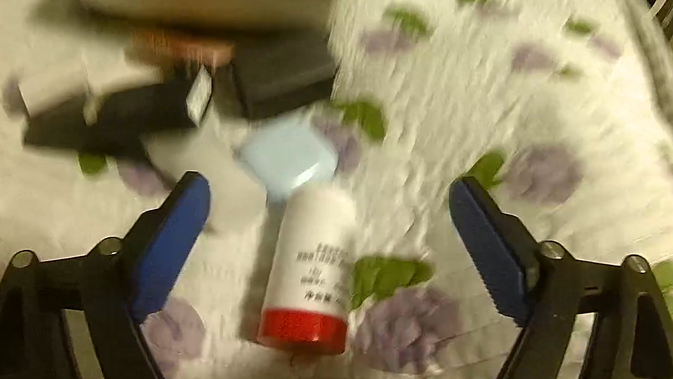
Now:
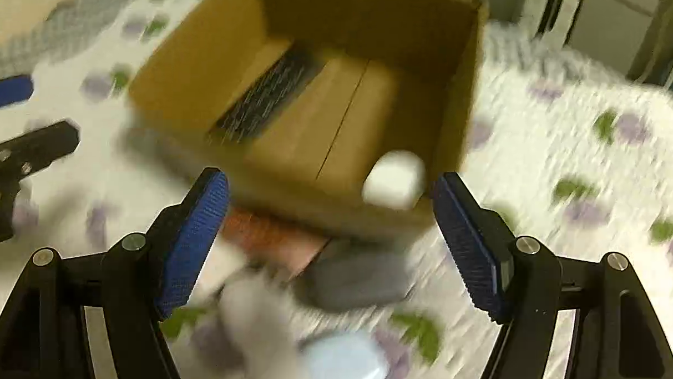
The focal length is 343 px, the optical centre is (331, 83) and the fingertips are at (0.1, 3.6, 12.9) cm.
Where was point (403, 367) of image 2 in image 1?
[353, 151]
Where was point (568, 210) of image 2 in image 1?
[475, 10]
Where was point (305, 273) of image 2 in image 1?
[227, 75]
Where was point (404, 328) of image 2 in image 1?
[341, 114]
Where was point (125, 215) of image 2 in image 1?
[44, 74]
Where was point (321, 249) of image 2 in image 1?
[240, 47]
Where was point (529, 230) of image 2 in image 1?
[441, 23]
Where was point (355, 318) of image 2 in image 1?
[288, 116]
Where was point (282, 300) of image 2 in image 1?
[207, 115]
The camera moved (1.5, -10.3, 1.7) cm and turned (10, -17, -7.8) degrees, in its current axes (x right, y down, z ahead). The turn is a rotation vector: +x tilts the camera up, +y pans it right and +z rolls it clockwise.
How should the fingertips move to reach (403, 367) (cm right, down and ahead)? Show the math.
In image 1: (353, 151)
Lens distortion: too large to triangulate
Depth ≈ 15.8 cm
Right of the camera ≈ 4.6 cm
Down from the camera ≈ 17.9 cm
From the fingertips = (right, down, depth) - fingertips = (4.6, 17.9, 15.8) - (0.1, 3.6, 12.9) = (4.5, 14.3, 2.9) cm
Between the fingers? no
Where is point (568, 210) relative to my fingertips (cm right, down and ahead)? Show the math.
In image 1: (475, 10)
Lens distortion: too large to triangulate
Depth ≈ 22.6 cm
Right of the camera ≈ 20.2 cm
Down from the camera ≈ 10.8 cm
From the fingertips = (right, down, depth) - fingertips = (20.2, 10.8, 22.6) - (0.1, 3.6, 12.9) = (20.1, 7.2, 9.7) cm
Between the fingers? no
